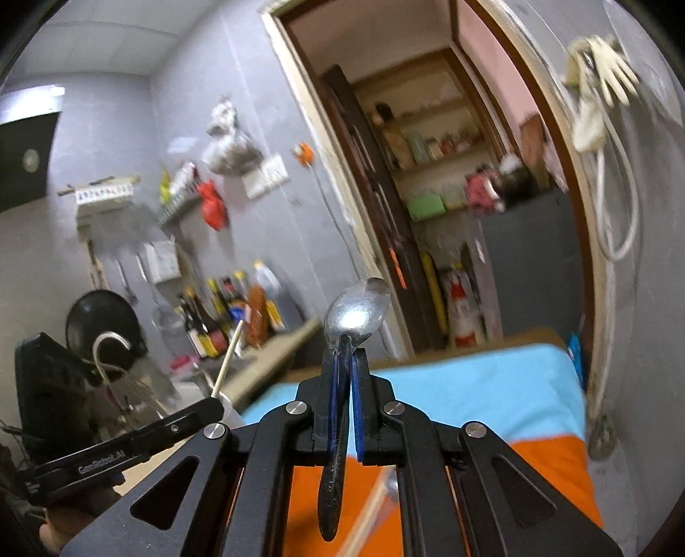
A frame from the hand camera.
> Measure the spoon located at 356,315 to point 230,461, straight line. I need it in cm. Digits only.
8
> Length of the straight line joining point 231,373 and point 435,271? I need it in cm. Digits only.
149
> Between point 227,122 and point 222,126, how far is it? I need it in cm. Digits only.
2
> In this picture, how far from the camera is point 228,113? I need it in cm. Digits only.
70
